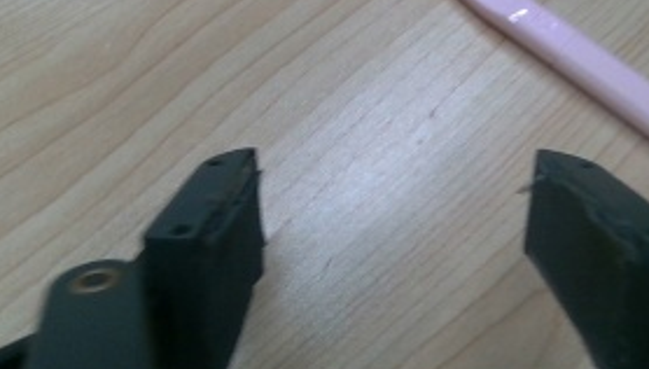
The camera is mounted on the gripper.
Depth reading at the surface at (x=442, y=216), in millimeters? 127 mm or so.
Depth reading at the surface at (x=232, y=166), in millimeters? 94 mm or so.
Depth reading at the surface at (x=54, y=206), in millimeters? 129 mm or so.
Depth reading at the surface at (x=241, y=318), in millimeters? 90 mm or so.
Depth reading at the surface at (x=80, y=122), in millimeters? 138 mm or so.
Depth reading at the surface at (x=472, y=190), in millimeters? 130 mm or so.
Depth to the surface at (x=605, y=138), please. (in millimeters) About 136 mm.
